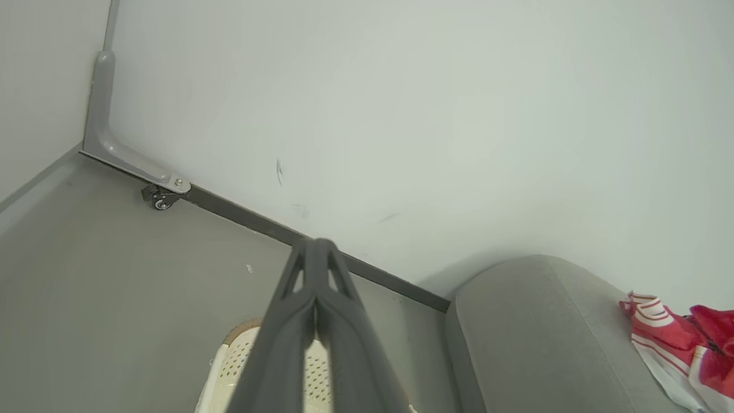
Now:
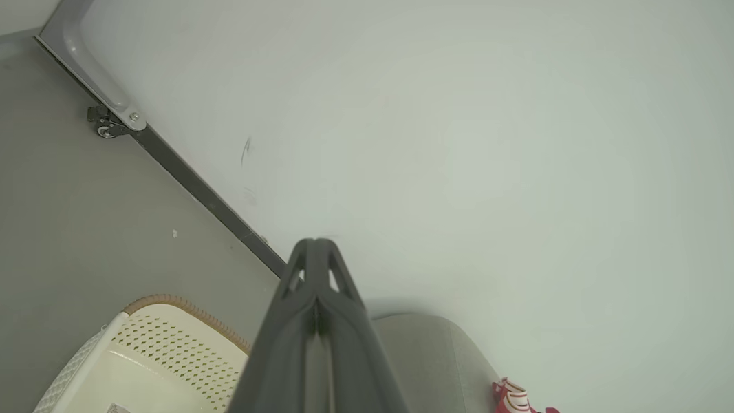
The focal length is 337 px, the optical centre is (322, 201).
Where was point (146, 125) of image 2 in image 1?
[191, 185]
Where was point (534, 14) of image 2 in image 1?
out of view
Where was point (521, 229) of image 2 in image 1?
[582, 132]
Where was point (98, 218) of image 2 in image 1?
[181, 277]
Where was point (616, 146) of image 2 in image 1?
[643, 2]
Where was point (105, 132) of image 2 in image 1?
[161, 205]
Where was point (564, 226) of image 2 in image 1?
[628, 110]
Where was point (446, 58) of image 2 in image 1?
[421, 1]
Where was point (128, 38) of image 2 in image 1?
[148, 119]
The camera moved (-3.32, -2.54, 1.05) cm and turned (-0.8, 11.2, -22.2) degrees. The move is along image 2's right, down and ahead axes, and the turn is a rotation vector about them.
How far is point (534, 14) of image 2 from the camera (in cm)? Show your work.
In image 1: out of view, so can't triangulate
Estimated depth ~ 43.3 cm
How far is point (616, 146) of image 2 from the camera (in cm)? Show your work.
In image 1: (643, 2)
Lens distortion: too large to triangulate
Estimated depth ~ 52.0 cm
